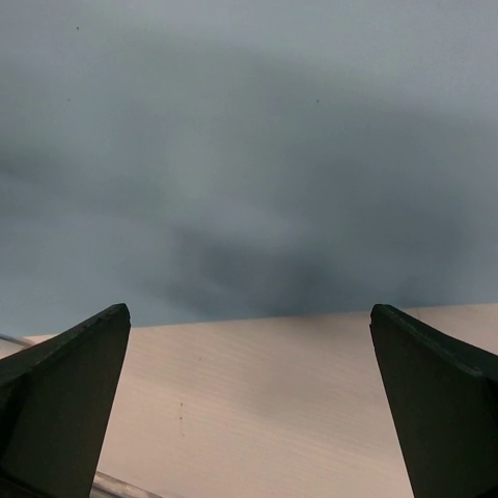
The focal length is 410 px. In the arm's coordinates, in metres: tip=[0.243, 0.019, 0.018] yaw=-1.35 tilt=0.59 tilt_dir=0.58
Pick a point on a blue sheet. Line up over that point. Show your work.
Blue sheet: at (229, 157)
Where the gripper would land: (265, 284)
Error right in the picture ≈ -0.014 m
Error up in the picture ≈ 0.054 m
Picture right, in the arm's axes = (cos(yaw), sin(yaw)) = (cos(-1.35), sin(-1.35)) = (0.219, -0.976)
Picture up, in the arm's axes = (-sin(yaw), cos(yaw)) = (0.976, 0.219)
Move = error right × picture right + error up × picture up = -0.014 × (0.219, -0.976) + 0.054 × (0.976, 0.219) = (0.050, 0.025) m
New position = tip + move = (0.243, 0.019) + (0.050, 0.025) = (0.293, 0.044) m
Length of the move = √(0.050² + 0.025²) = 0.056 m
Already lined up (within 0.02 m)? 0.056 ≥ 0.02, so no
